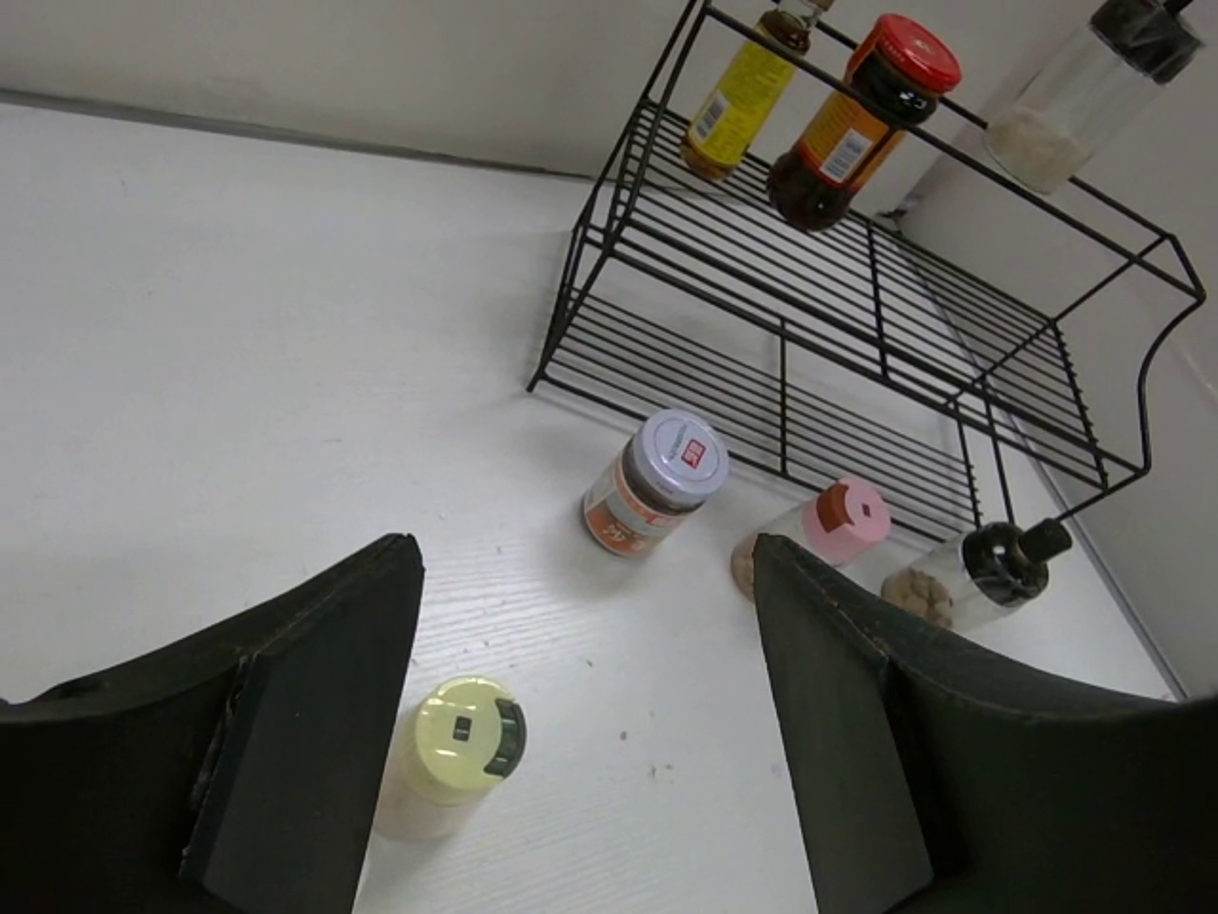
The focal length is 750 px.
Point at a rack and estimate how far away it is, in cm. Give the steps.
Pixel: (851, 296)
Edges: (594, 185), (1145, 391)
Span in the image = sqrt((1145 - 594)**2 + (391 - 185)**2) = 588 px
Actual span ~ 61.7 cm
Depth = focal length * actual span / span in the image = 750 * 61.7 / 588 = 78.7 cm
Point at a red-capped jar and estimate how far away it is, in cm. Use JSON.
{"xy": [903, 67], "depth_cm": 45.6}
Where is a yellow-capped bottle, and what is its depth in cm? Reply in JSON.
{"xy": [733, 113], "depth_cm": 49.4}
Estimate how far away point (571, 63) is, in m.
0.630
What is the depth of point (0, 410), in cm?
38.6
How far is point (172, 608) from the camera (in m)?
0.373
